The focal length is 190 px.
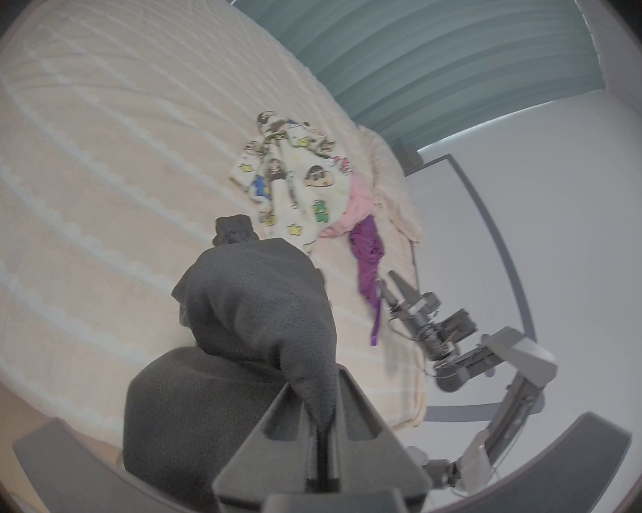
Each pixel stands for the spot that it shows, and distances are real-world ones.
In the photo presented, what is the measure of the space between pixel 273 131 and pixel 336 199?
7.21 inches

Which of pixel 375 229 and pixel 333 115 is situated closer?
pixel 375 229

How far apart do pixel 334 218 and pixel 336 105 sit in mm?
946

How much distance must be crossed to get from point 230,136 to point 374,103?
1415mm

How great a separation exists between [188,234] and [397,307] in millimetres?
387

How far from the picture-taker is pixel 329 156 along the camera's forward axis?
33.5 cm

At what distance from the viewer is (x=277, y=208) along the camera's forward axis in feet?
0.931

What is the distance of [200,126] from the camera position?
243mm

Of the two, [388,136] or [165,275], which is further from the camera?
[388,136]

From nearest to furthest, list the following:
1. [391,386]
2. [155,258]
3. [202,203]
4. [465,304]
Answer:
[155,258] < [202,203] < [391,386] < [465,304]

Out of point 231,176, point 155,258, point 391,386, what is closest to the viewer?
point 155,258

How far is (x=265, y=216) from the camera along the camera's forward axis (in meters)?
0.284

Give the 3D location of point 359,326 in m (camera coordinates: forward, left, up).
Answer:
(0.403, -0.085, -0.154)

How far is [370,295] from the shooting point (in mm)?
467

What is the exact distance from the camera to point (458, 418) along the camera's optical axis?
40.9cm

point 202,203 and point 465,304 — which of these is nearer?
point 202,203

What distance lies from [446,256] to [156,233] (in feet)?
3.258

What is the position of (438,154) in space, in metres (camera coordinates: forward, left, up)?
(1.218, -0.881, 0.785)

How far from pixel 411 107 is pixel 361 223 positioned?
136.8cm

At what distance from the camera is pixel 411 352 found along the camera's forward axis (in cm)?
60.1

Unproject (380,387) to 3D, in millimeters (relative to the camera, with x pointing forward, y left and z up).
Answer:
(397, -147, -318)

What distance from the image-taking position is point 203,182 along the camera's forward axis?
0.230 m

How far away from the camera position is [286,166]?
0.301 metres
